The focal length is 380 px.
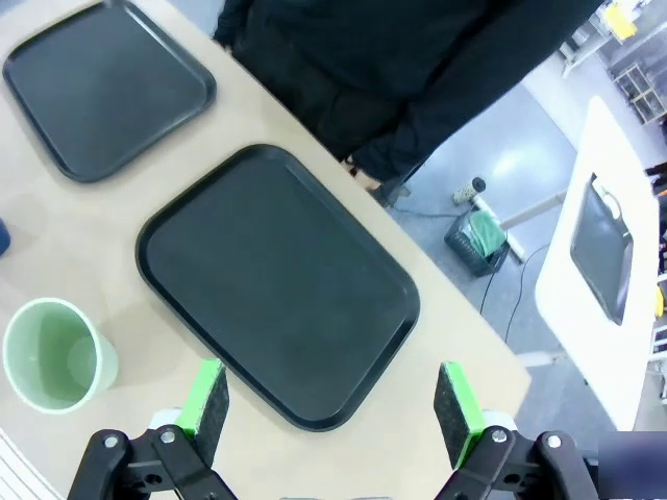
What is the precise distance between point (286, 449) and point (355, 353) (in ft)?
0.506

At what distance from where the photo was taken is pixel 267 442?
41.3 cm

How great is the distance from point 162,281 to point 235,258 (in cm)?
9.6

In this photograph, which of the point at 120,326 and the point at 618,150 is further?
the point at 618,150

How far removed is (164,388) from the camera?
38.6 cm

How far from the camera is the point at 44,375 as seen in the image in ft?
0.854

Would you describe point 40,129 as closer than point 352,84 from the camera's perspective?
Yes

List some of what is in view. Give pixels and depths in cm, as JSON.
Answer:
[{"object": "tumbler", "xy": [57, 353], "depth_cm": 31.9}]

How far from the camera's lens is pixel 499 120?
7.029ft

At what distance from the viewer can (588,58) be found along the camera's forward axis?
11.682 feet

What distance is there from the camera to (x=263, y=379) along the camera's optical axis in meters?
0.430

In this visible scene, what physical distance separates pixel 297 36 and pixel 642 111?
6.287 meters

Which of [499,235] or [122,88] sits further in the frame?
[499,235]

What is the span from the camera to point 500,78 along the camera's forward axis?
43.6cm

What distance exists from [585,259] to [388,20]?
0.714 metres

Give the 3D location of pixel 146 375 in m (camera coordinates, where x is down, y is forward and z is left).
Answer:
(0.135, 0.381, 0.216)

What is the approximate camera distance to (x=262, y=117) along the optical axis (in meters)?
0.532

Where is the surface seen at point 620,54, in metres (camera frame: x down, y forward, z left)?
(-2.772, 3.455, -3.886)
